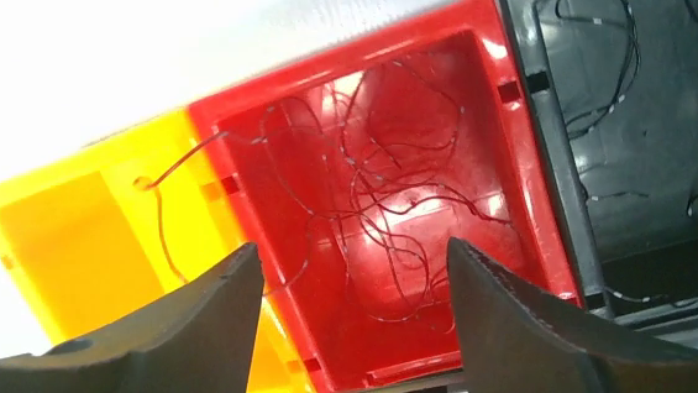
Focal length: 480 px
[request] Which one are the fingertips closer to: the yellow bin seen at [73, 228] or the red bin seen at [386, 147]? Answer in a sentence.
[reply] Of the red bin seen at [386, 147] and the yellow bin seen at [73, 228], the fingertips are closer to the red bin.
